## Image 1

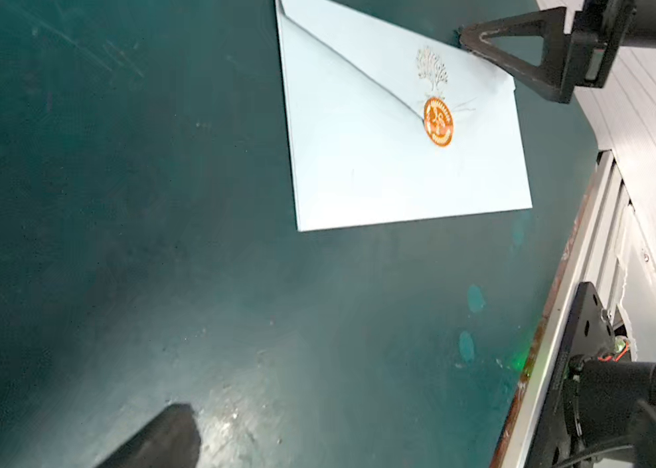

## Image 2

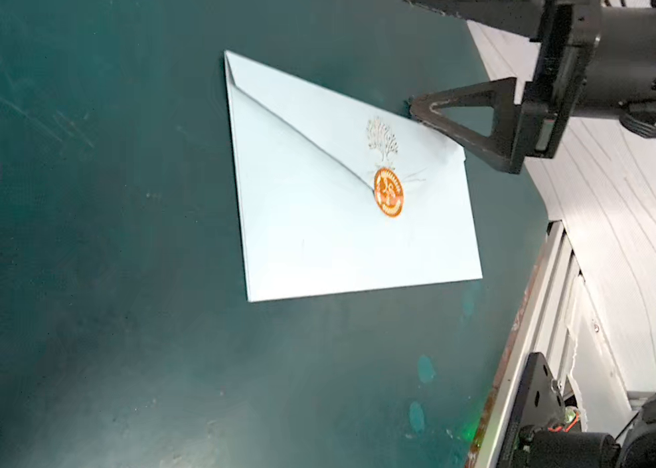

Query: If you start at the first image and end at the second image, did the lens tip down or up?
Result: up
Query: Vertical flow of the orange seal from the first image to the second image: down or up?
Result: down
